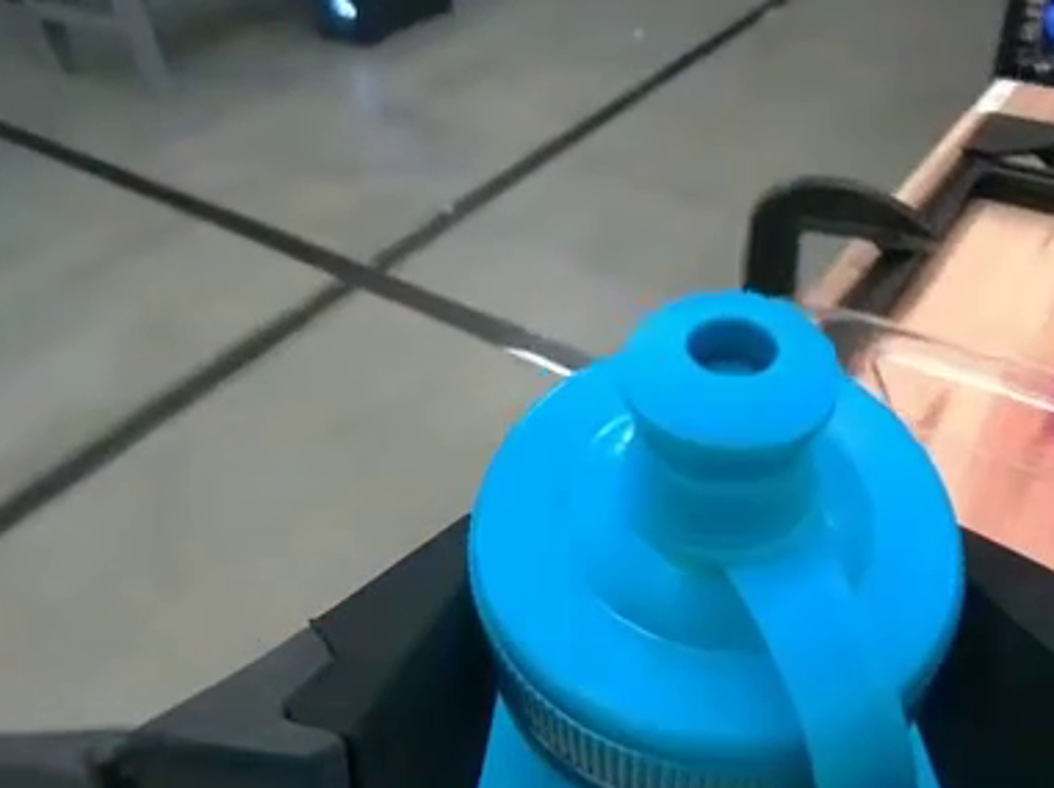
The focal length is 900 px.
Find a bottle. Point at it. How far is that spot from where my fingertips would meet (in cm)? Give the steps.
Where the fingertips would meet: pixel (703, 554), depth: about 11.0 cm
Bottle: pixel (715, 570), depth: about 7.3 cm
Forward = object depth - fingertip depth = 7.3 - 11.0 = -3.7 cm
Right of the fingertips: about -0.2 cm
Down from the fingertips: about -0.5 cm
Total distance = sqrt(forward^2 + right^2 + down^2) = sqrt((-3.7)^2 + (-0.2)^2 + (-0.5)^2) = 3.7 cm
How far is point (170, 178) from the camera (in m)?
2.572
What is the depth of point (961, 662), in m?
0.085
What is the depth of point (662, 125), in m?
2.676
